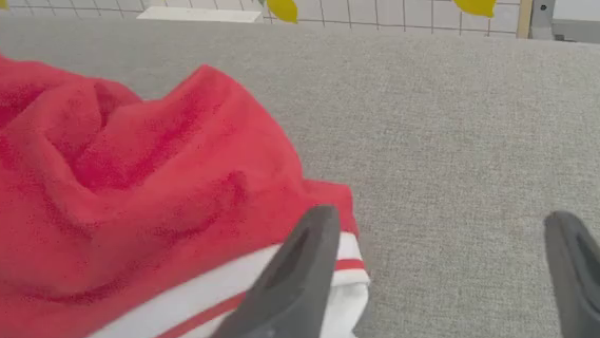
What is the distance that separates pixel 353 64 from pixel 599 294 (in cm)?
29.4

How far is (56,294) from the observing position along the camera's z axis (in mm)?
181

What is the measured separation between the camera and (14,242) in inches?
7.18

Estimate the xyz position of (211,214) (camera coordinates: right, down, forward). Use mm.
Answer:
(-27, 15, 179)

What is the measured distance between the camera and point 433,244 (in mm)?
214

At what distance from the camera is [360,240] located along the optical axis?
22.4 cm

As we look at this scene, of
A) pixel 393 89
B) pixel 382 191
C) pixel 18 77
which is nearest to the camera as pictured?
pixel 18 77

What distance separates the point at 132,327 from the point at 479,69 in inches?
10.10

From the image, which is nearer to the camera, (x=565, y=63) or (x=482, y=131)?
(x=482, y=131)

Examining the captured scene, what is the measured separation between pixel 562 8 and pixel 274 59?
83.8 cm

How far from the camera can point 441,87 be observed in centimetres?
31.3

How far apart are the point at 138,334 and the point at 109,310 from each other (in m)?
0.012

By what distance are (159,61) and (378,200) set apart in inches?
8.16

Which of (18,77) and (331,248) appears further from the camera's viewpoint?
(18,77)

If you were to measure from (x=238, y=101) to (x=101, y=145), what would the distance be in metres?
0.048

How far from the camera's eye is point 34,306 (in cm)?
18.6

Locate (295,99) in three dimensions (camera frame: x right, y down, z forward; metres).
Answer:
(-0.001, -0.041, 0.321)

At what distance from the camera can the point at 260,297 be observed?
8.7cm

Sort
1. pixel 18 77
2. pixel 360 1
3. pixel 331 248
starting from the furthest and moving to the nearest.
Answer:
pixel 360 1 > pixel 18 77 > pixel 331 248

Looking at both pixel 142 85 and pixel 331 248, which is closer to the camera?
pixel 331 248

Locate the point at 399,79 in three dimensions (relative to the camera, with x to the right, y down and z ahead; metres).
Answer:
(0.064, -0.057, 0.327)

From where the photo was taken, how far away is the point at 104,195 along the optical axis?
0.603 feet

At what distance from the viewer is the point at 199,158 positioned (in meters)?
0.189
